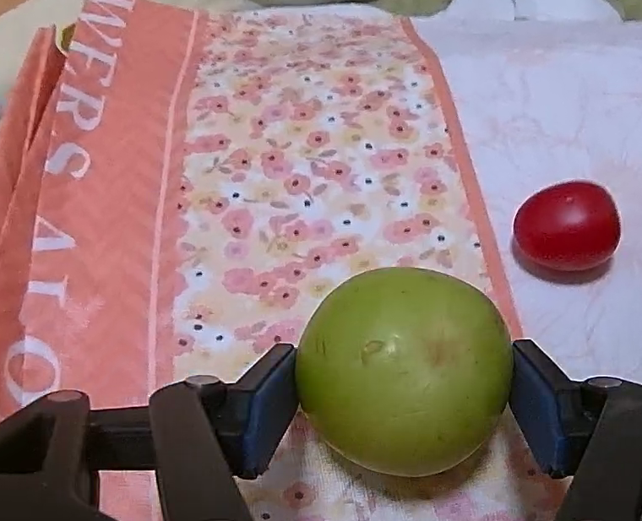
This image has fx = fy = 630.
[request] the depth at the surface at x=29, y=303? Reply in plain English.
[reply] The surface at x=29, y=303 has a depth from the camera of 20 cm.
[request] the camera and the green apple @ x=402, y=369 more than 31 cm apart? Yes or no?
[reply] no
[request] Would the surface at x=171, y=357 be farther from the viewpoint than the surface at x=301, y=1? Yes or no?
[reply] no
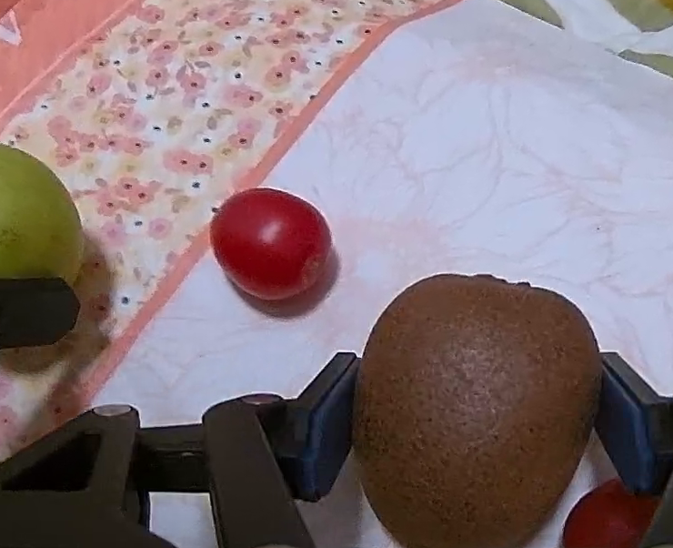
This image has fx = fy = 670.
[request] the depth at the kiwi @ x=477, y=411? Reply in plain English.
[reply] The kiwi @ x=477, y=411 has a depth from the camera of 12 cm.
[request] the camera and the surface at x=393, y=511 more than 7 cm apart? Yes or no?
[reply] yes
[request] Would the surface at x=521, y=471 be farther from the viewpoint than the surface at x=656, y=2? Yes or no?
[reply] no
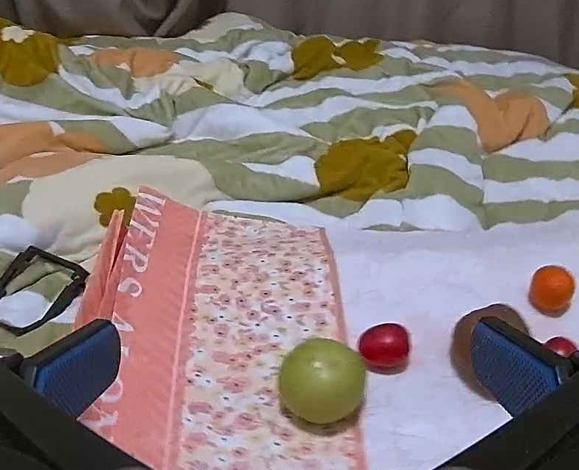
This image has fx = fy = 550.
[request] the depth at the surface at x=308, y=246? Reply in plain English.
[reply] The surface at x=308, y=246 has a depth from the camera of 47 cm.
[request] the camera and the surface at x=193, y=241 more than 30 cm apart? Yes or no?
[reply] yes
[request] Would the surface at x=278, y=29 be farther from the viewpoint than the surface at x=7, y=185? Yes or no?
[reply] yes
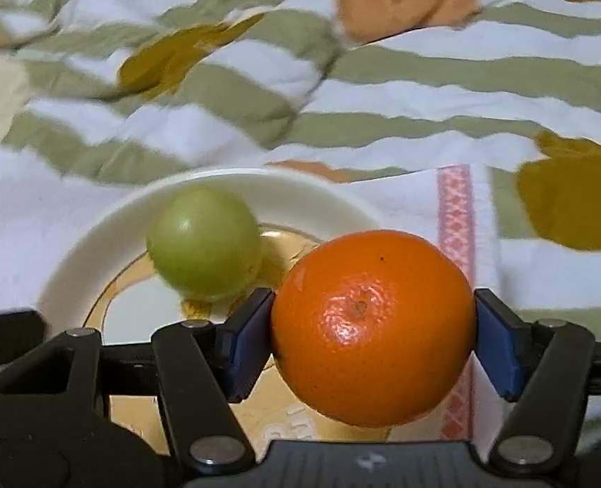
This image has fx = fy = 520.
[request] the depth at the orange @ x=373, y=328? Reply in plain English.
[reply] The orange @ x=373, y=328 has a depth from the camera of 11 cm.
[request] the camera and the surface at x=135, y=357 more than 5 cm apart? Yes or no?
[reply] yes
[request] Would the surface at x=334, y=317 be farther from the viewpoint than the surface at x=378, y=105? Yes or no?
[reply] no
